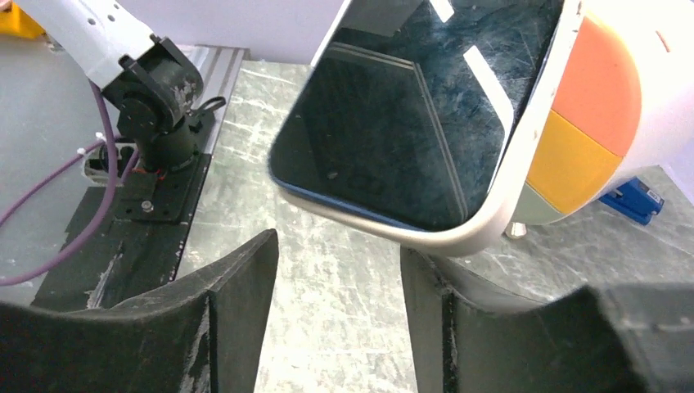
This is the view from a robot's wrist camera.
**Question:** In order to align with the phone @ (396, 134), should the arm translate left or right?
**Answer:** right

